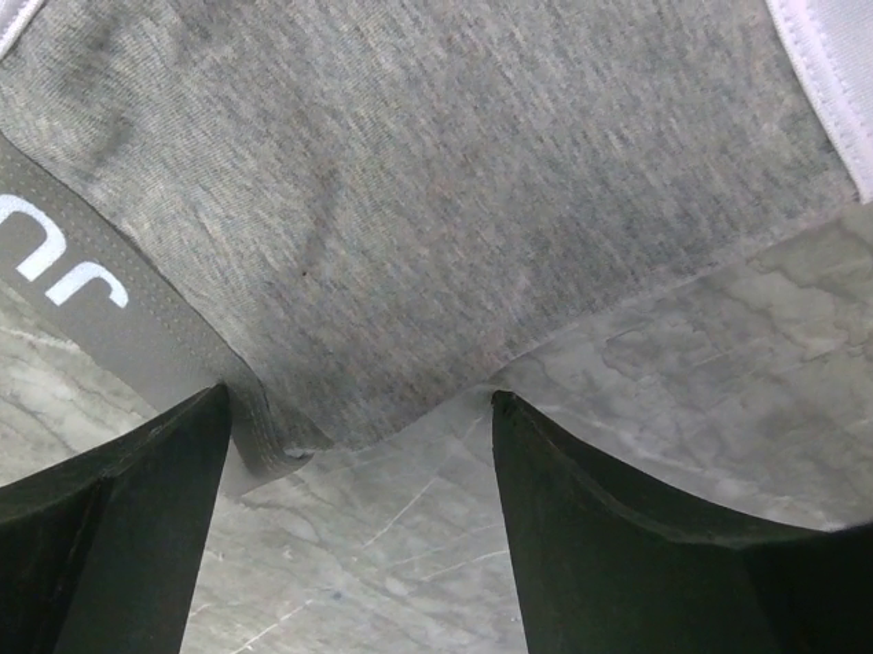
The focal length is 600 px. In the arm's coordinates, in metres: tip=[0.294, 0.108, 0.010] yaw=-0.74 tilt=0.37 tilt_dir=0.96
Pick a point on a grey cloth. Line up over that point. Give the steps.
Grey cloth: pixel (406, 177)
Going straight down, the gripper lands at: (356, 401)
Gap right in the picture ≈ 0.012 m
Gap up in the picture ≈ 0.055 m
Picture right, in the arm's axes = (cos(yaw), sin(yaw)) = (cos(-0.74), sin(-0.74)) = (0.738, -0.674)
Picture up, in the arm's axes = (-sin(yaw), cos(yaw)) = (0.674, 0.738)
Move = gap right × picture right + gap up × picture up = 0.012 × (0.738, -0.674) + 0.055 × (0.674, 0.738) = (0.046, 0.033) m
New position = tip + move = (0.294, 0.108) + (0.046, 0.033) = (0.340, 0.141) m
Distance to move = √(0.046² + 0.033²) = 0.057 m
Already lined up (within 0.02 m)? 0.057 ≥ 0.02, so no
